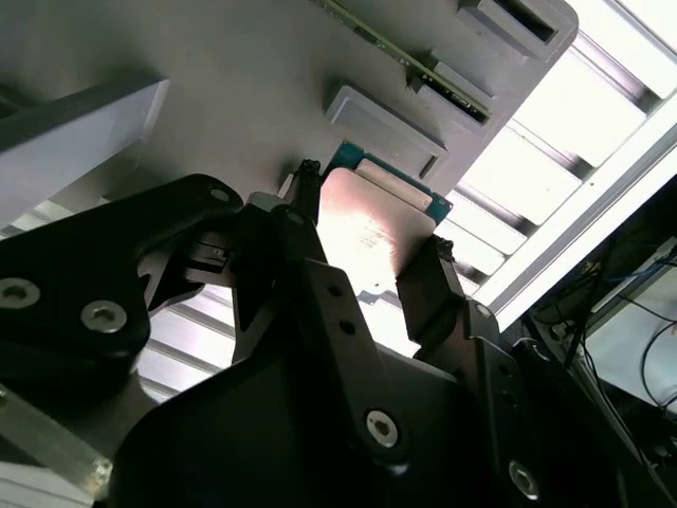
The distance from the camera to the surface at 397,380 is 81 mm.
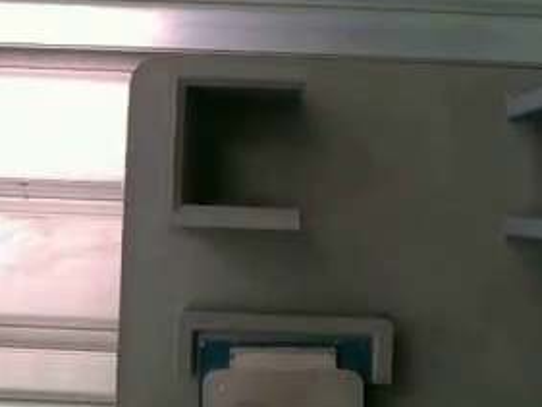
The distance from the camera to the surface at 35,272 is 224 mm.
